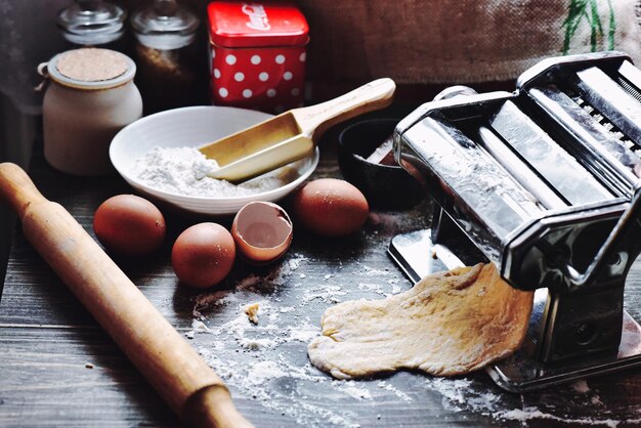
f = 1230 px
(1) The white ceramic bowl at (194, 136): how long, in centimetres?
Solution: 16.5
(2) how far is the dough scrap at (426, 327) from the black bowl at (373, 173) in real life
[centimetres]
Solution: 15.5
